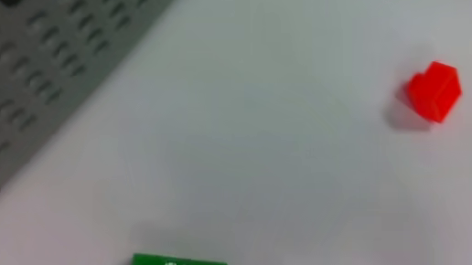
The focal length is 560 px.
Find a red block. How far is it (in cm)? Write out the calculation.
Pixel: (433, 90)
Edges: (418, 113), (449, 66)
Apparent span = sqrt((449 - 418)**2 + (113 - 66)**2) = 56 px
True span ~ 2.1 cm
Depth = focal length * true span / apparent span = 560 * 2.1 / 56 = 21.0 cm
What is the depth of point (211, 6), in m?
0.218
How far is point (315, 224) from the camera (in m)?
0.196
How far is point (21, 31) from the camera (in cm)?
12.8
